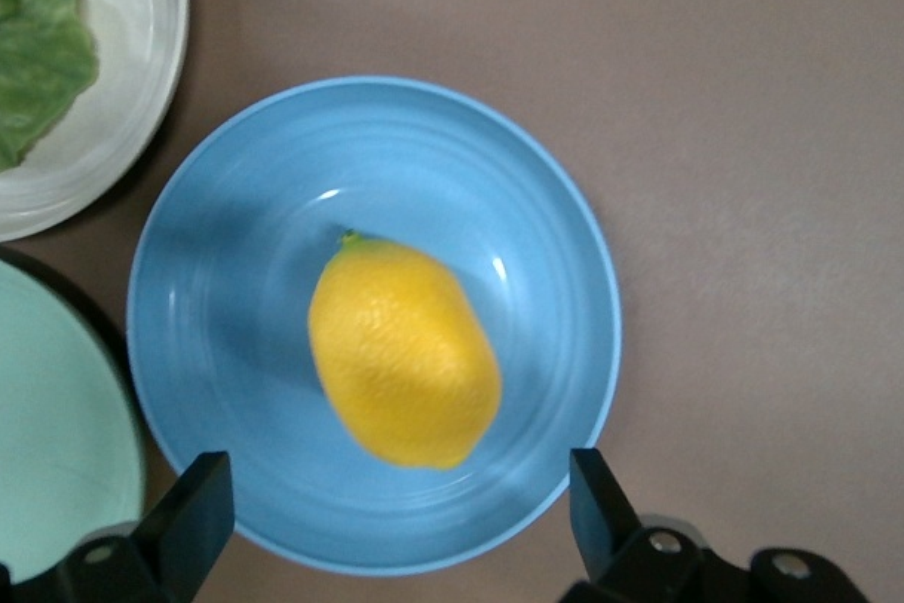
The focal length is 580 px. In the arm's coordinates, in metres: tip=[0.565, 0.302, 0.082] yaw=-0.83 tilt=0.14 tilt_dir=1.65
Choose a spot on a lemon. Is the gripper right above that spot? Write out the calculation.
Lemon: at (404, 358)
Going straight down, the gripper lands at: (414, 431)
Gap right in the image ≈ -0.002 m
Gap up in the image ≈ 0.025 m
Image right, in the arm's axes = (cos(yaw), sin(yaw)) = (cos(-0.83), sin(-0.83)) = (0.675, -0.738)
Image up, in the arm's axes = (-sin(yaw), cos(yaw)) = (0.738, 0.675)
Move = gap right · image right + gap up · image up = -0.002 · (0.675, -0.738) + 0.025 · (0.738, 0.675) = (0.017, 0.018) m
New position = tip + move = (0.565, 0.302) + (0.017, 0.018) = (0.582, 0.320) m
Distance to move = √(0.017² + 0.018²) = 0.025 m
Lined up (within 0.02 m)? 0.025 ≥ 0.02, so no
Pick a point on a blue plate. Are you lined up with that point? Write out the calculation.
Blue plate: at (404, 161)
Going straight down, the gripper lands at: (414, 431)
Gap right in the image ≈ -0.009 m
Gap up in the image ≈ 0.092 m
Image right, in the arm's axes = (cos(yaw), sin(yaw)) = (cos(-0.83), sin(-0.83)) = (0.675, -0.738)
Image up, in the arm's axes = (-sin(yaw), cos(yaw)) = (0.738, 0.675)
Move = gap right · image right + gap up · image up = -0.009 · (0.675, -0.738) + 0.092 · (0.738, 0.675) = (0.062, 0.069) m
New position = tip + move = (0.565, 0.302) + (0.062, 0.069) = (0.627, 0.371) m
Distance to move = √(0.062² + 0.069²) = 0.093 m
Lined up (within 0.02 m)? 0.093 ≥ 0.02, so no
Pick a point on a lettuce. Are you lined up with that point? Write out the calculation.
Lettuce: at (28, 52)
Going straight down, the gripper lands at: (414, 431)
Gap right in the image ≈ -0.170 m
Gap up in the image ≈ 0.143 m
Image right, in the arm's axes = (cos(yaw), sin(yaw)) = (cos(-0.83), sin(-0.83)) = (0.675, -0.738)
Image up, in the arm's axes = (-sin(yaw), cos(yaw)) = (0.738, 0.675)
Move = gap right · image right + gap up · image up = -0.170 · (0.675, -0.738) + 0.143 · (0.738, 0.675) = (-0.009, 0.222) m
New position = tip + move = (0.565, 0.302) + (-0.009, 0.222) = (0.556, 0.524) m
Distance to move = √((-0.009)² + 0.222²) = 0.222 m
Lined up (within 0.02 m)? 0.222 ≥ 0.02, so no
